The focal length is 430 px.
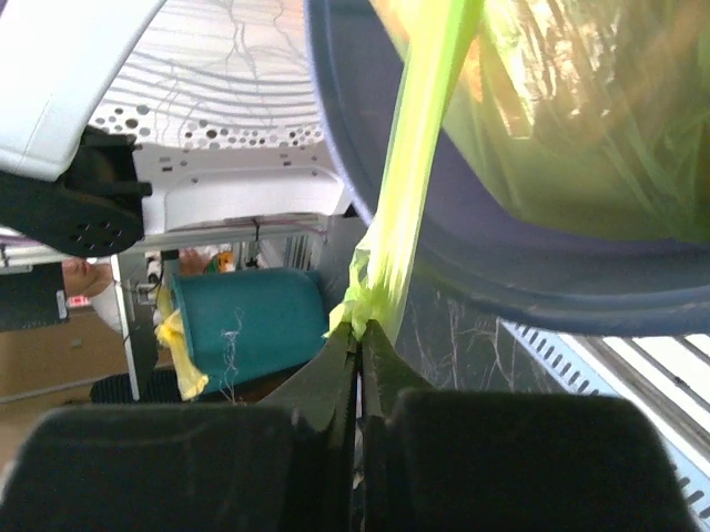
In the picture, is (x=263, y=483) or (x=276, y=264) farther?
(x=276, y=264)

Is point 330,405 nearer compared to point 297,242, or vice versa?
point 330,405

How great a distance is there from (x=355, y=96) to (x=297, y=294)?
2.230 feet

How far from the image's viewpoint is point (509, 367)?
482 millimetres

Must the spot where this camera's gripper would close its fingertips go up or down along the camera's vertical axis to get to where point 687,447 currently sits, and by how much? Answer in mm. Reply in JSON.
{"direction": "down", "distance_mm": 120}

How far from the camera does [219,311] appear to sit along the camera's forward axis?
30.33 inches

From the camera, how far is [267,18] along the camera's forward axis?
63.8cm

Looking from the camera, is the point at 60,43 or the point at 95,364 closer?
the point at 60,43

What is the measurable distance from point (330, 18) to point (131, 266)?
2.775ft

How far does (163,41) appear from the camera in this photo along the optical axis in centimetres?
59.3

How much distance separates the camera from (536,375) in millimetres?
452

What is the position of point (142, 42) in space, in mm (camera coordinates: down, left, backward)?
(-313, 292, -581)

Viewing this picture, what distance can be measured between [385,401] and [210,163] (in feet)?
1.156

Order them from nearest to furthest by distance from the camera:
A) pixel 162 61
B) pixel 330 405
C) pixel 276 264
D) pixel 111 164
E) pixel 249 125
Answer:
pixel 330 405 → pixel 111 164 → pixel 162 61 → pixel 249 125 → pixel 276 264

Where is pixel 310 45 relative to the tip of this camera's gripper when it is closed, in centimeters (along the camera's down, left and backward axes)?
(-12.7, 2.2, -5.7)

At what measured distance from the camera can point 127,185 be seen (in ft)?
1.104

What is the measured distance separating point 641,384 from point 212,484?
1.382 feet

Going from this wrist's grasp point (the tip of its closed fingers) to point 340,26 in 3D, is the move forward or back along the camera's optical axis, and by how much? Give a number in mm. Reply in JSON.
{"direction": "forward", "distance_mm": 58}

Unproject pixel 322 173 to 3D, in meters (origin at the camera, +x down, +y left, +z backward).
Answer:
(-0.097, 0.034, -0.424)

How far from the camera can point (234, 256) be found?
148.2cm

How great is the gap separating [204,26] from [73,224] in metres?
0.421

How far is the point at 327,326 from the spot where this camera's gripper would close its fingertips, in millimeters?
745

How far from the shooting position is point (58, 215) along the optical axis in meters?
0.316

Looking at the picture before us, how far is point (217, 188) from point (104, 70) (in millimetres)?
122

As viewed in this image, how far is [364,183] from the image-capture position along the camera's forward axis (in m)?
0.184

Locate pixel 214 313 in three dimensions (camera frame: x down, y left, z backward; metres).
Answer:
(0.073, 0.252, -0.765)

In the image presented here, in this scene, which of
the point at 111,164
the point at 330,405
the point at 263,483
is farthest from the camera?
the point at 111,164
